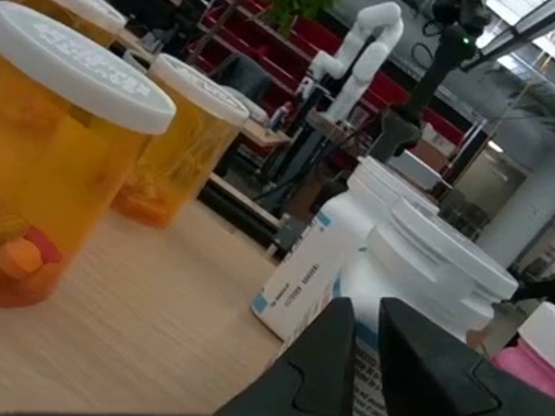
Q1. Align with the small orange bottle at <63, 113>: left or right?
A) left B) right
A1. A)

Q2. How far off is the cap at <47, 50> from the hand's fingertips?
A) 1.9 in B) 3.6 in
A2. B)

Q3. Tell me the along-axis distance from the gripper's tips to the small orange bottle at <63, 113>. Report lengths in inches.
A3. 0.6 in.

Q4. In the wrist-mounted camera's picture, how far above or below the tool's aim does the small orange bottle at <63, 113> appear?
A) 1.7 in up B) 1.7 in down
A4. A)

